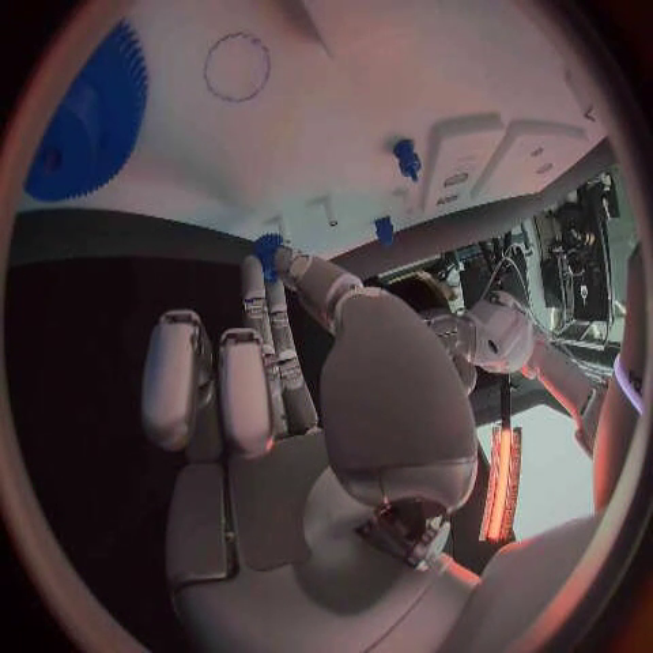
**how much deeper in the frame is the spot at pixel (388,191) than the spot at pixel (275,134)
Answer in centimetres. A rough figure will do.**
8 centimetres

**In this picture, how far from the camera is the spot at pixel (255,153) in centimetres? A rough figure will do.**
8 centimetres

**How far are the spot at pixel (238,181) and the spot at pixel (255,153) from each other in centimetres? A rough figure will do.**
2 centimetres

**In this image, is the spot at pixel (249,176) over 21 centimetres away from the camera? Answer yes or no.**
No

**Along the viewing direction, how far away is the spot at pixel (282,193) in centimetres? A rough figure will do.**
12 centimetres

